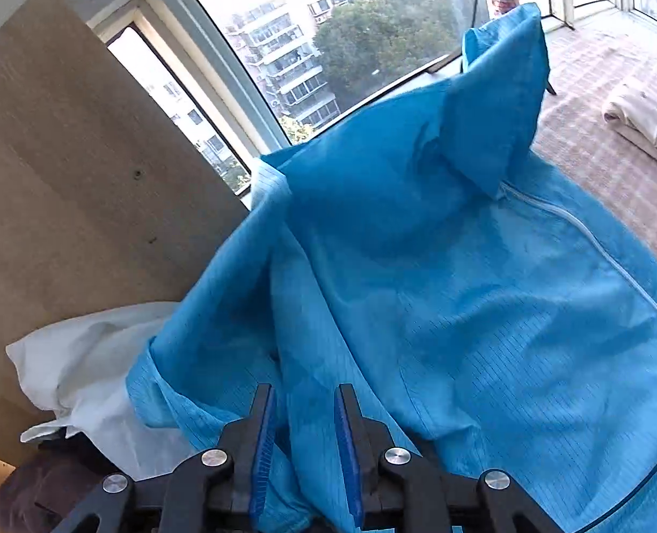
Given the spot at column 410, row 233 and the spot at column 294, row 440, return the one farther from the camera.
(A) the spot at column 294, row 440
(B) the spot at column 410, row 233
(B) the spot at column 410, row 233
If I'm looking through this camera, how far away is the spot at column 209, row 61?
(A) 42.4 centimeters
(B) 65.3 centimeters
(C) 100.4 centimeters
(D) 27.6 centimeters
(D) 27.6 centimeters
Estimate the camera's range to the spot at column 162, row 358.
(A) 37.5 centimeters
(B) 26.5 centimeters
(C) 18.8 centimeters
(C) 18.8 centimeters
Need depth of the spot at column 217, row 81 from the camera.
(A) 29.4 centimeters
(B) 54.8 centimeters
(A) 29.4 centimeters
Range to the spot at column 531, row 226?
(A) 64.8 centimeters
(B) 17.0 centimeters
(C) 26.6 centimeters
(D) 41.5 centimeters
(C) 26.6 centimeters
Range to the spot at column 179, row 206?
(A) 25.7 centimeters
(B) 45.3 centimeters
(A) 25.7 centimeters
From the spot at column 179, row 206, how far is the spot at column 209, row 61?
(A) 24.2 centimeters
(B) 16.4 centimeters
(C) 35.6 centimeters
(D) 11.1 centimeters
(B) 16.4 centimeters
